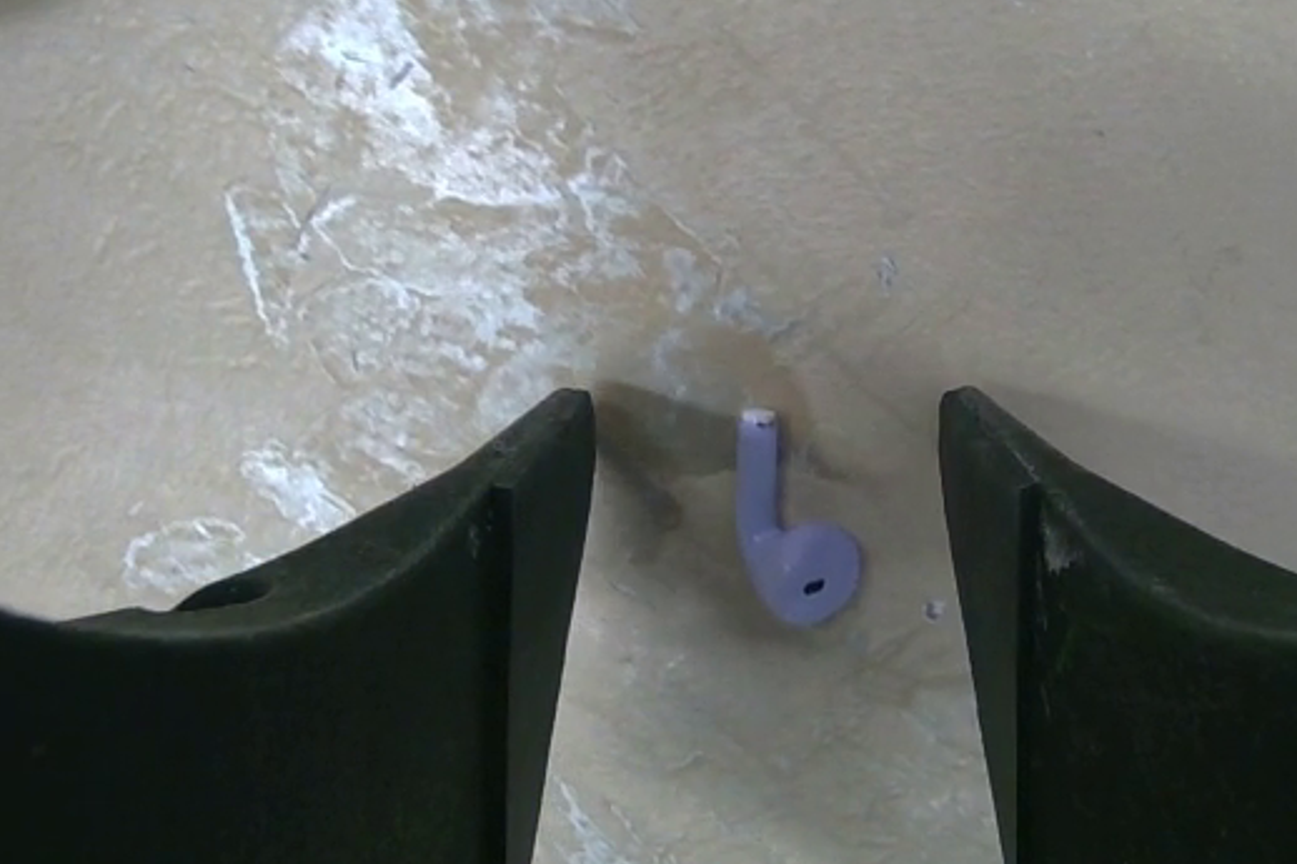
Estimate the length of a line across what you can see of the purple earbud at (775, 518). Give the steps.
Physical span ≈ 2.9 cm
Edges: (737, 458), (835, 612)
Span in pixels = sqrt((835 - 737)^2 + (612 - 458)^2) = 183 px
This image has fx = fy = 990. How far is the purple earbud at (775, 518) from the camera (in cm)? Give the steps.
Distance = focal length * physical span / span in pixels = 990 * 2.9 / 183 = 15.7 cm
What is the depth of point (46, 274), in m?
0.156
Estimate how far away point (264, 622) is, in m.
0.062
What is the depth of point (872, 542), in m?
0.156
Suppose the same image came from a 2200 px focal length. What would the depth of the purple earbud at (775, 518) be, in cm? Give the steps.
Distance = focal length * physical span / span in pixels = 2200 * 2.9 / 183 = 34.9 cm
